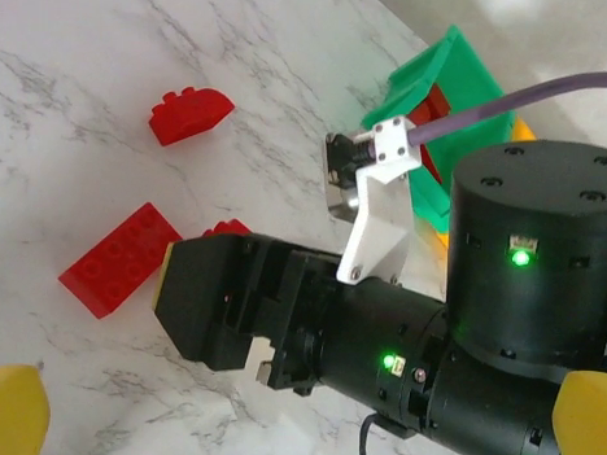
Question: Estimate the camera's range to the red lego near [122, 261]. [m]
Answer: 0.271 m

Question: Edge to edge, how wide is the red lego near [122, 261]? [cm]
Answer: 3.0 cm

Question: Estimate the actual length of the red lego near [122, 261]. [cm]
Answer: 6.5 cm

